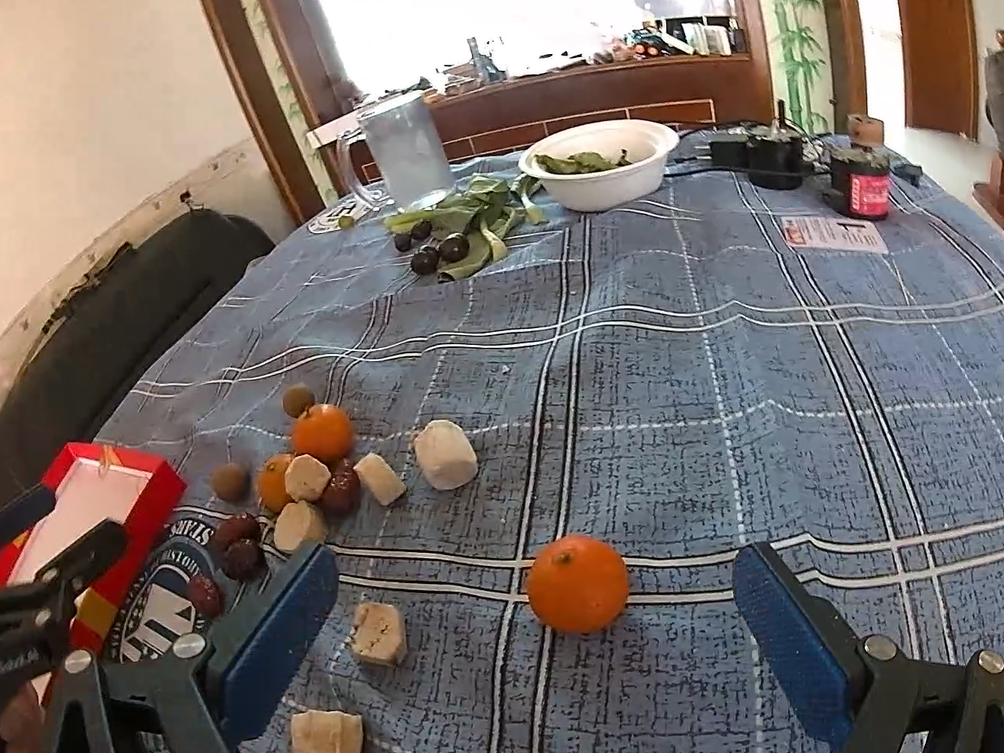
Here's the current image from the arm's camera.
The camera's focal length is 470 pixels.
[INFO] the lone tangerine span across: 33 millimeters
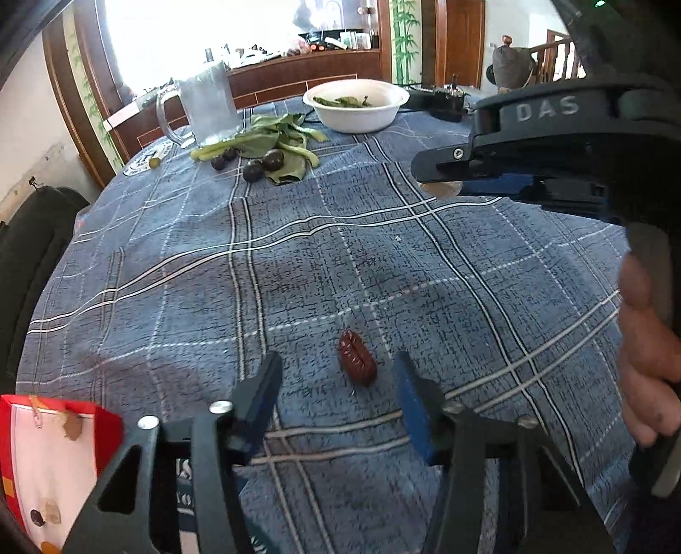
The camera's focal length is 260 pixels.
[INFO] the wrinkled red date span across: 17 millimeters
